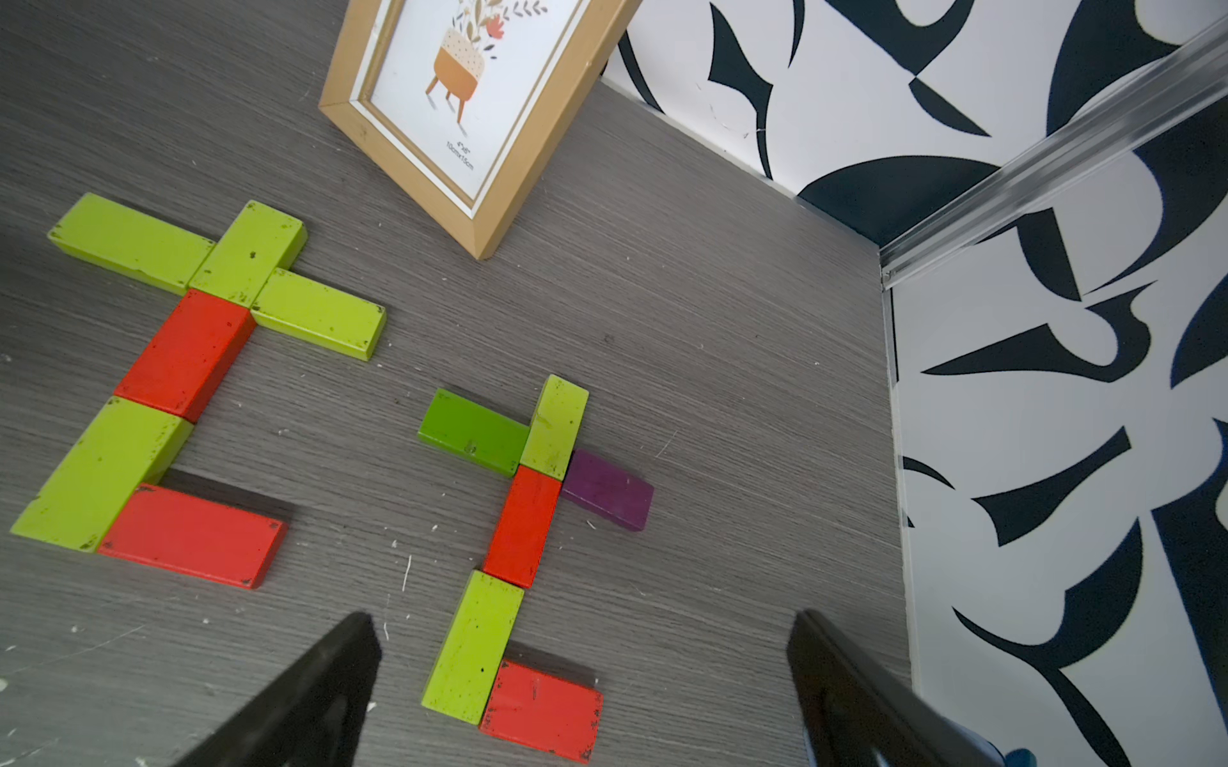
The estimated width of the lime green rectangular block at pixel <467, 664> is 30 millimetres.
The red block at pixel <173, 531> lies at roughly 192 millimetres from the camera.
